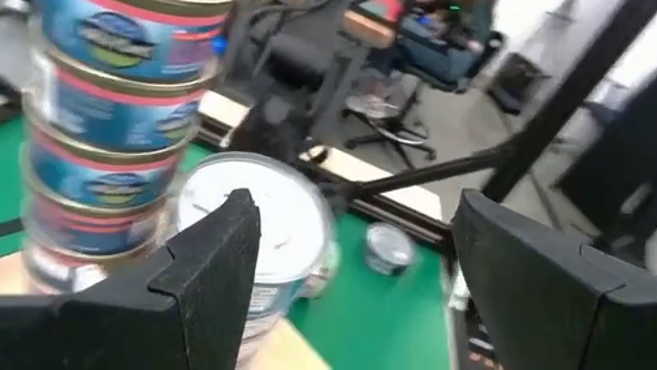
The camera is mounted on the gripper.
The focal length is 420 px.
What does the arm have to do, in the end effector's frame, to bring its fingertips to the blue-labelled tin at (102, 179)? 4.6 inches left; 1.4 inches down; 3.7 inches forward
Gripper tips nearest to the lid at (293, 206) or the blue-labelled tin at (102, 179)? The lid
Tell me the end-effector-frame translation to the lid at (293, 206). 0.9 inches left; 2.4 inches down; 4.4 inches forward
